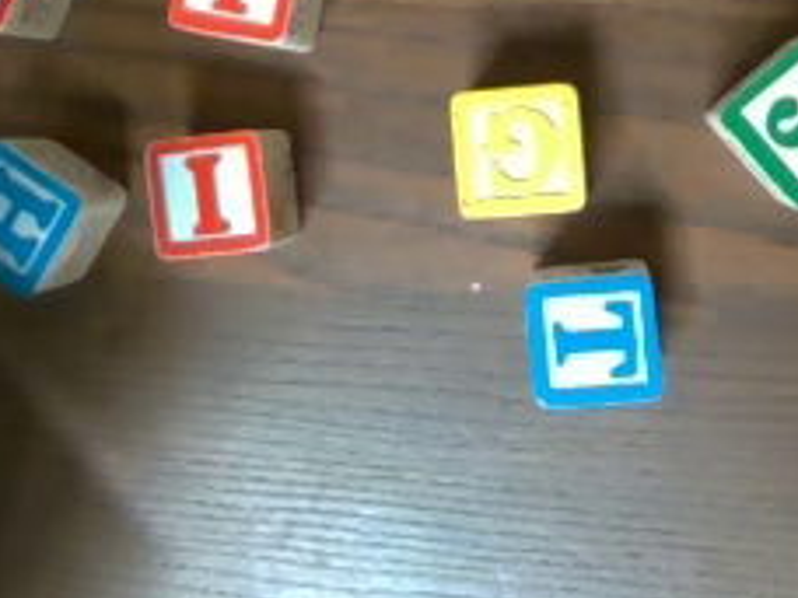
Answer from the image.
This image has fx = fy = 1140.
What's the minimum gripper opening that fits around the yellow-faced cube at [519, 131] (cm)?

3.0 centimetres

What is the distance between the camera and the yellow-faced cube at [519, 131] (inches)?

10.6 inches

